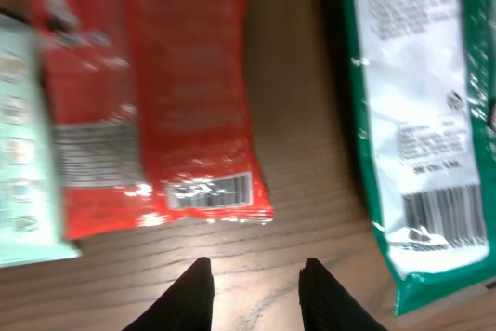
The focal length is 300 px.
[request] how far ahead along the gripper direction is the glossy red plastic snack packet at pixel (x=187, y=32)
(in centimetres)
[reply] 7.6 centimeters.
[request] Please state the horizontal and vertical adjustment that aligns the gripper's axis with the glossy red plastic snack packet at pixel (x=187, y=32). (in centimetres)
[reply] Left 2.9 centimeters, up 6.7 centimeters.
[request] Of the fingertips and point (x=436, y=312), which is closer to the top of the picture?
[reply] The fingertips.
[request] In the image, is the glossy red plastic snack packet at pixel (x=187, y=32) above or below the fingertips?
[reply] Above.
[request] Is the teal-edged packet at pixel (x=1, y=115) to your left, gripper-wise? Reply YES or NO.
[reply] YES.
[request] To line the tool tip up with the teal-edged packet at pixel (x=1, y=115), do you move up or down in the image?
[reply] Up.
